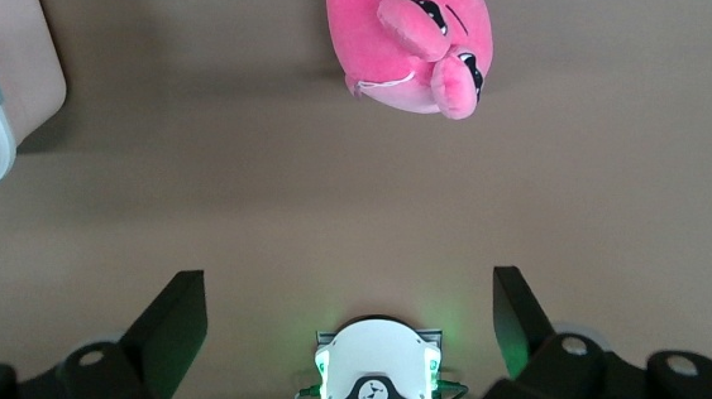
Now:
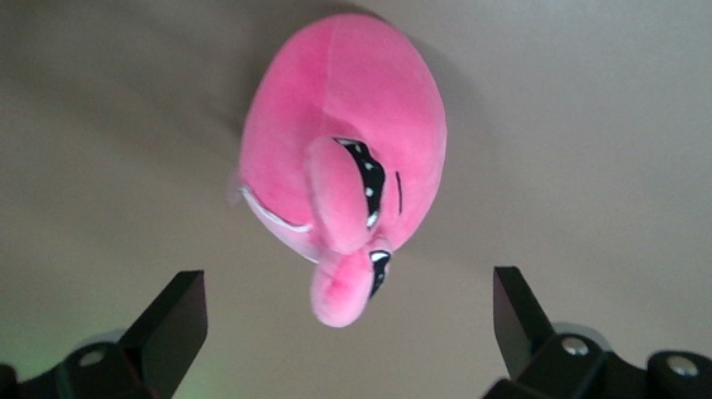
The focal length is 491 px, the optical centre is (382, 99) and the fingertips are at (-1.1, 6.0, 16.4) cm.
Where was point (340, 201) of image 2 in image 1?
[414, 21]
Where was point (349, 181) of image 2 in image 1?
[413, 10]
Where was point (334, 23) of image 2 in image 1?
out of view
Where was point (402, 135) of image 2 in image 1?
out of view
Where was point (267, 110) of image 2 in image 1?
[340, 23]
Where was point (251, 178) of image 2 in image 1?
[360, 74]
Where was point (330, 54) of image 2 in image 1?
out of view
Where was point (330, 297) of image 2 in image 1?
[449, 94]
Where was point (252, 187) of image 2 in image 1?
[363, 78]
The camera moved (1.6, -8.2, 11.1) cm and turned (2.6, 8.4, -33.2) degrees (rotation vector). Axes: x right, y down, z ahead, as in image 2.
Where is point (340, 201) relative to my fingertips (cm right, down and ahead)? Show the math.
Same point in image 1: (414, 21)
Lens distortion: small
With the camera's turn undone = (414, 21) rotated by (-2.6, -8.4, 33.2) degrees = (377, 53)
Parallax in y = 53 - 201 = -148 px
Pixels from centre = 53 - 99 = -46 px
Depth = (focal length · move down - pixels from centre · move ahead) / parallax = (491 · (-8.2) - (-46) · 11.1) / (-148) = (-4026.2 - (-510.6)) / (-148) = -3515.6 / (-148) = 23.8 cm
Right of the camera = (x - centre x) · depth / focal length = (340 - 382) · 23.8 / 491 = -2.0 cm
Down from the camera = (y - centre y) · depth / focal length = (201 - 99) · 23.8 / 491 = 4.9 cm
From the fingertips = (right, down, depth) - fingertips = (-2.0, 4.9, 23.8) - (-1.1, 6.0, 16.4) = (-0.9, -1.1, 7.4) cm
Between the fingers? no
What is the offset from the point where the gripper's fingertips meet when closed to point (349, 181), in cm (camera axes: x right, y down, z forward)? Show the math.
Same point in image 1: (413, 10)
Lens distortion: small
With the camera's turn undone = (413, 10) rotated by (-2.6, -8.4, 33.2) degrees = (382, 43)
Parallax in y = 43 - 181 = -138 px
Pixels from centre = 43 - 99 = -56 px
Depth = (focal length · move down - pixels from centre · move ahead) / parallax = (491 · (-8.2) - (-56) · 11.1) / (-138) = (-4026.2 - (-621.6)) / (-138) = -3404.6 / (-138) = 24.7 cm
Right of the camera = (x - centre x) · depth / focal length = (349 - 382) · 24.7 / 491 = -1.7 cm
Down from the camera = (y - centre y) · depth / focal length = (181 - 99) · 24.7 / 491 = 4.1 cm
From the fingertips = (right, down, depth) - fingertips = (-1.7, 4.1, 24.7) - (-1.1, 6.0, 16.4) = (-0.6, -1.9, 8.3) cm
Between the fingers? no
